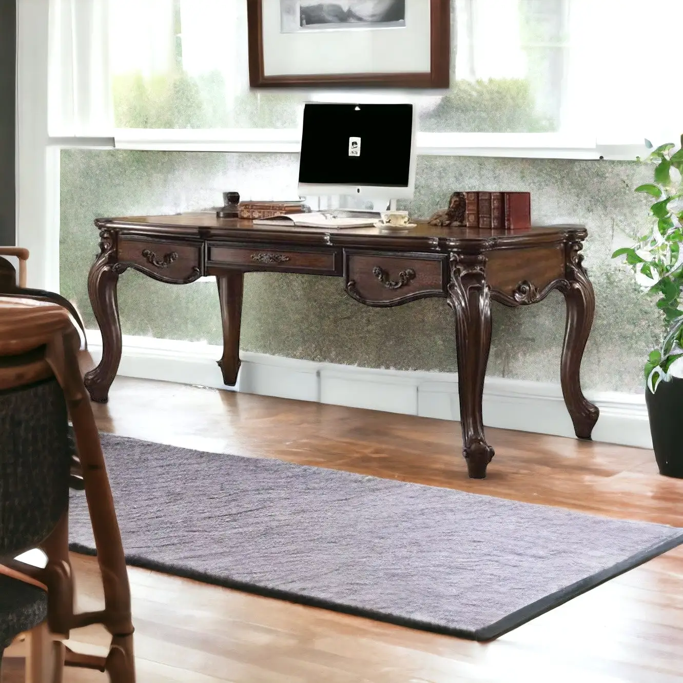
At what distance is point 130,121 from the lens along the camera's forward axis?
7646 mm

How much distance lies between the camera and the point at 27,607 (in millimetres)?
1805

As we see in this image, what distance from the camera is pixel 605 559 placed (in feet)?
13.2

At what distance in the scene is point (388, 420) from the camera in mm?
6456

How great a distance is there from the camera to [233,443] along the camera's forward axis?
583cm

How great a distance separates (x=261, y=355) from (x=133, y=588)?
11.2 ft

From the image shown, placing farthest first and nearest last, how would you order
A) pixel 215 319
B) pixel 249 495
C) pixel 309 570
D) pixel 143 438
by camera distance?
pixel 215 319
pixel 143 438
pixel 249 495
pixel 309 570

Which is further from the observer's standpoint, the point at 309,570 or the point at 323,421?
the point at 323,421

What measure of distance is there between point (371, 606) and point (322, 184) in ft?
9.69

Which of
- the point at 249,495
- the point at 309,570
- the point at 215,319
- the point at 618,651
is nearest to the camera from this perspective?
the point at 618,651

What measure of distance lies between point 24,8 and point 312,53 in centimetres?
188

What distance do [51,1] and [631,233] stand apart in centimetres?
313

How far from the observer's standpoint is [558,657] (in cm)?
322

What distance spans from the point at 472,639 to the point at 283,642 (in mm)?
345

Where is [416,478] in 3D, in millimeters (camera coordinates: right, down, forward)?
(213, 386, 5184)

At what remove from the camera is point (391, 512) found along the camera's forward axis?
4586 mm

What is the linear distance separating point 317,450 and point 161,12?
246 cm

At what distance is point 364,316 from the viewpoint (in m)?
6.75

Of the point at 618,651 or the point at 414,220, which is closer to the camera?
the point at 618,651

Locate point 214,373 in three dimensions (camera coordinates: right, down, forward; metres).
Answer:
(-0.51, 0.13, 7.37)

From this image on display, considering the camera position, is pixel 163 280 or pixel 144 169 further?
pixel 144 169

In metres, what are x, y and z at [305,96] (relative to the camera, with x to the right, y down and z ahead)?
(-0.13, -0.91, 6.82)

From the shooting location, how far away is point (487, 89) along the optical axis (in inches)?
244
